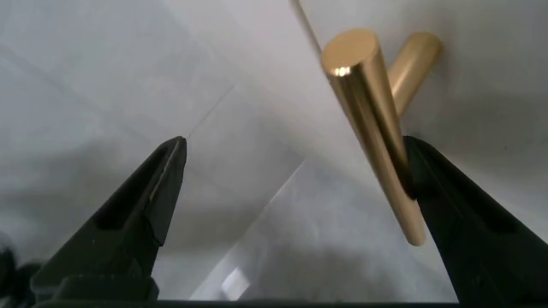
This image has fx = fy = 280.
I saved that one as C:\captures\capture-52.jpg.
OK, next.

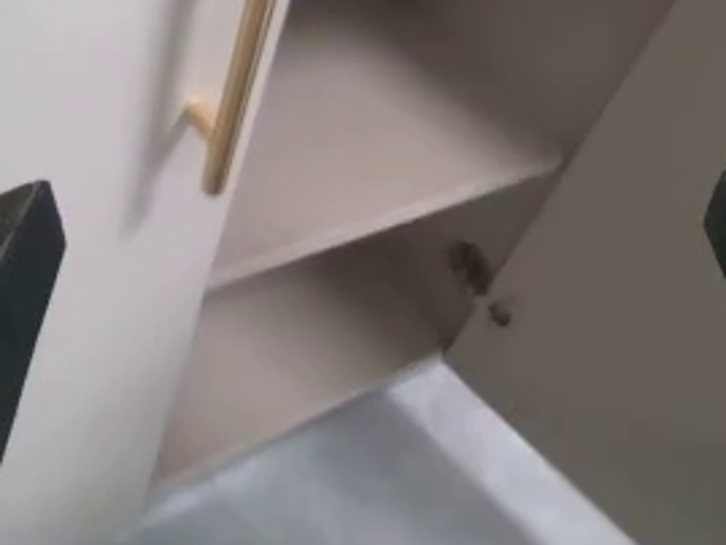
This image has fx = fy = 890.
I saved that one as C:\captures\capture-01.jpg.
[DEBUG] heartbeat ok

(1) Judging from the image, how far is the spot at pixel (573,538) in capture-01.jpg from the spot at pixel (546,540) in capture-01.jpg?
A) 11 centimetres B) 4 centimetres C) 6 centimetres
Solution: B
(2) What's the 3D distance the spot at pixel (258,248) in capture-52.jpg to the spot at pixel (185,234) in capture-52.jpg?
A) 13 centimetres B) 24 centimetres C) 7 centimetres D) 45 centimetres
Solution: B
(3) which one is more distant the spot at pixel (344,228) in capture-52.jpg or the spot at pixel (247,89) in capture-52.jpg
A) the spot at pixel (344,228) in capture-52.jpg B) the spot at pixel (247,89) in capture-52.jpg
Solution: A
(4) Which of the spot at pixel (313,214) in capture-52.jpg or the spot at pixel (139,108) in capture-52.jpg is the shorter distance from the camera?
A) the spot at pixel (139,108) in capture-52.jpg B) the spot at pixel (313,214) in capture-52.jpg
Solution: A
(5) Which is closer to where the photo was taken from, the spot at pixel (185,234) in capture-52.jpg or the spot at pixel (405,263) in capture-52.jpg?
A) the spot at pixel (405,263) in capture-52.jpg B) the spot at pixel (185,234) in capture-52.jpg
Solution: A
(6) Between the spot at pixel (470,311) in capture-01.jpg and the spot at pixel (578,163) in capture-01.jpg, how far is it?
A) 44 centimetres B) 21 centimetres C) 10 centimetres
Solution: B
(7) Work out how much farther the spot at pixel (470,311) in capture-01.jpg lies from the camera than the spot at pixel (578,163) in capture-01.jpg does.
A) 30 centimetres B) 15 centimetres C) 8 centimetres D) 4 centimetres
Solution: B
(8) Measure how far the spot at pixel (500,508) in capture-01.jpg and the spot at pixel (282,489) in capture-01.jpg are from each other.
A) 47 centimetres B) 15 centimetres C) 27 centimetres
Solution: C
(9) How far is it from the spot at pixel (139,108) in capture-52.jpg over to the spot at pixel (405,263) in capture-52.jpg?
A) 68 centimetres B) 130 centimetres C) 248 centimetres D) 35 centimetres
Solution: A
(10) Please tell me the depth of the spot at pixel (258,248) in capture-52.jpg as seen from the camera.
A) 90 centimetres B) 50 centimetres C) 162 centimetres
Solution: A
